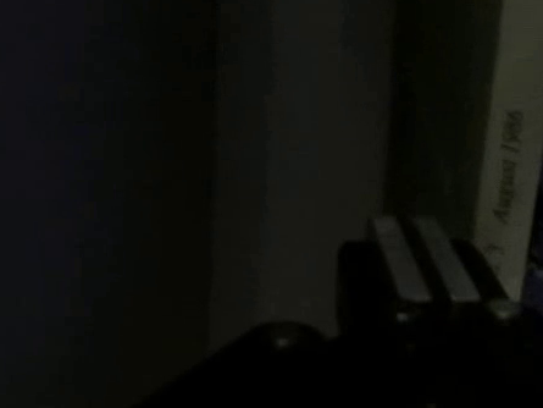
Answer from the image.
What's nearer the camera in this picture, the surface at (441, 263) or the surface at (270, 95)?
surface at (441, 263)
Camera-to-surface at (276, 87) range, in centimetres? Leave out the unit.
35.7
In three-dimensional space, how far apart are the surface at (212, 269) and the surface at (276, 87), in centimetres? Leave out the unit.
8.8
Let me check the distance from the surface at (326, 159) to the surface at (270, 95). Measure in centimetres. Leave out the unit.
3.7
Say the depth of the surface at (326, 159). Measure in centimetres. Leave out the unit.
36.2
How far does the surface at (280, 259) lie from the point of view of this shot, in centimetres? Leave out the unit.
37.7
Range to the surface at (242, 9), in centimetres? Leave out the unit.
35.0
